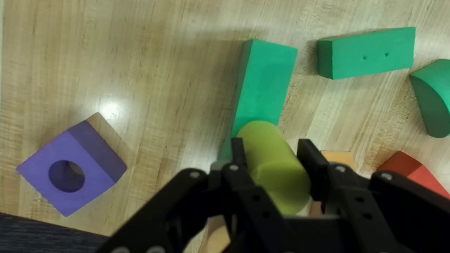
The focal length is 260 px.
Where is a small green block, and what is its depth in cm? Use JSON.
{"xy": [374, 53], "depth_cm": 23.9}
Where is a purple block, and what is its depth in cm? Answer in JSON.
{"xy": [69, 190], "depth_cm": 28.2}
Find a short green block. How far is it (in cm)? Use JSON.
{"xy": [268, 58], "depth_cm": 20.2}
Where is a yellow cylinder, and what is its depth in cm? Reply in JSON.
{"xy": [277, 171], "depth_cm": 14.3}
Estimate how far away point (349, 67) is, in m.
0.24
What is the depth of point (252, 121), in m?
0.22
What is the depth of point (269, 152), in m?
0.15
